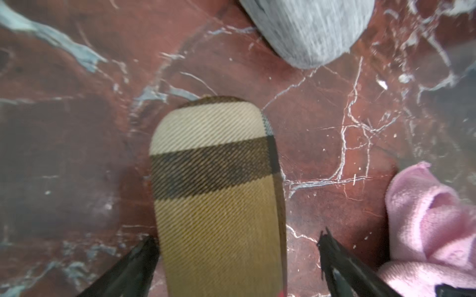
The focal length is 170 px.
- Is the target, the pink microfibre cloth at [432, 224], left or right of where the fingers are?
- Pretty sure it's right.
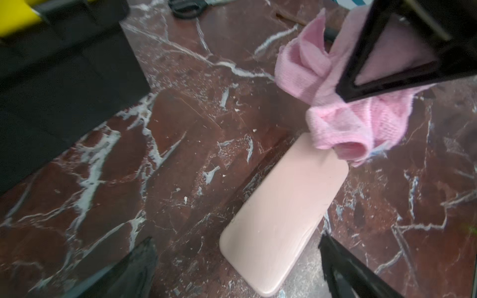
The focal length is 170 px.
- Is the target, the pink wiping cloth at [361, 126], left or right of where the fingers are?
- Pretty sure it's right.
